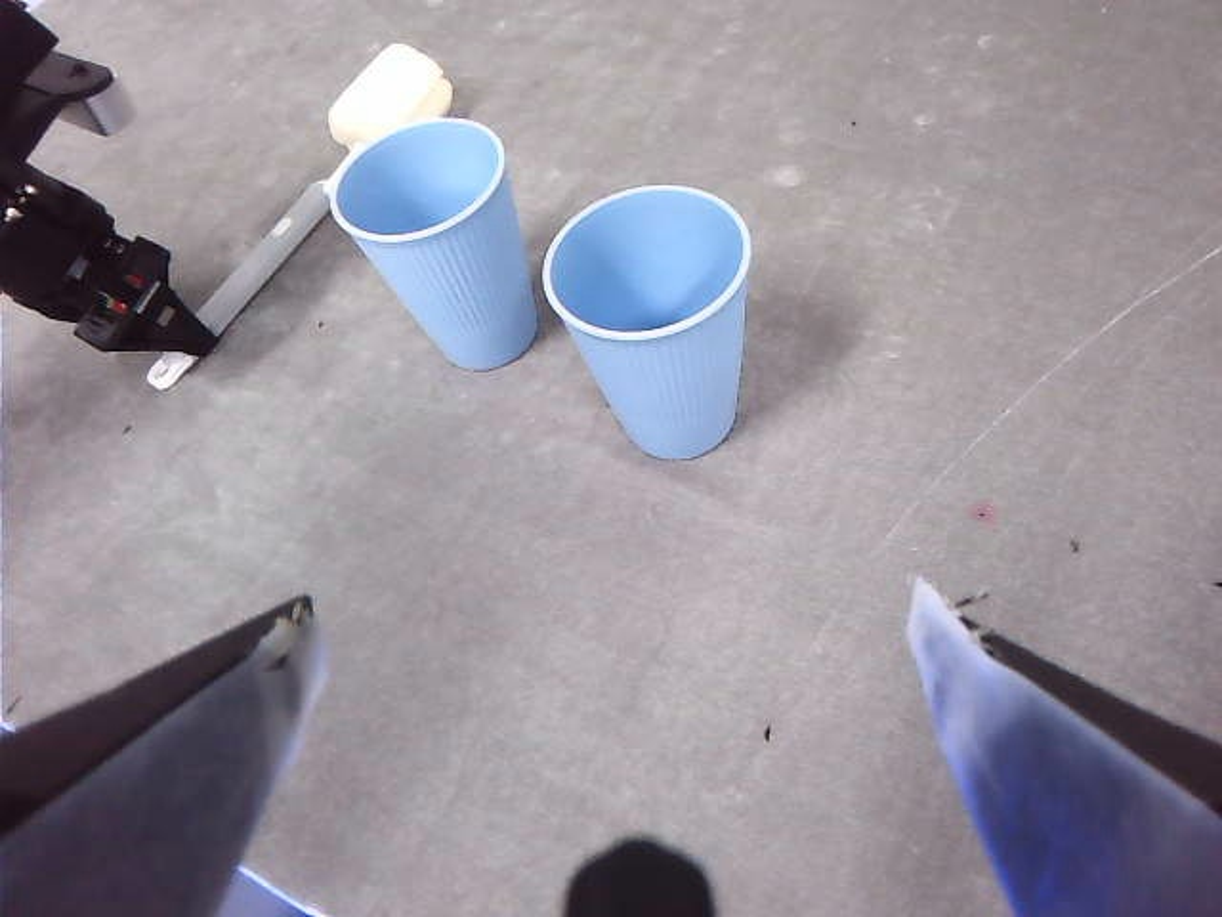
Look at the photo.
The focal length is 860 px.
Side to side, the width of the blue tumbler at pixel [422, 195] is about 6.9 cm.
